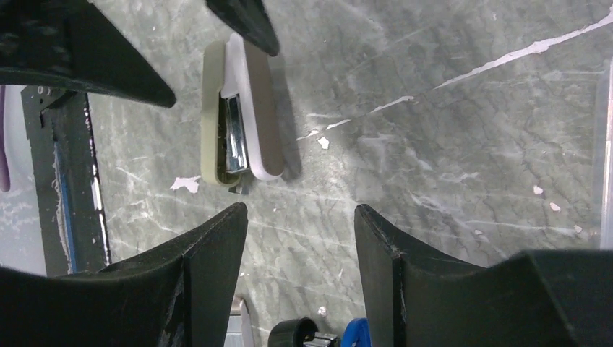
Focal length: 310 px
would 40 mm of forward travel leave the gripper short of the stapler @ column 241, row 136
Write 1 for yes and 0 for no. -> 1
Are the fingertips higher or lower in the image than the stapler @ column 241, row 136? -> The fingertips are lower in the image.
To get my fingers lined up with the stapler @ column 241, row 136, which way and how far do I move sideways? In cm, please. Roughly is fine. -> My estimate is 4 cm to the left.
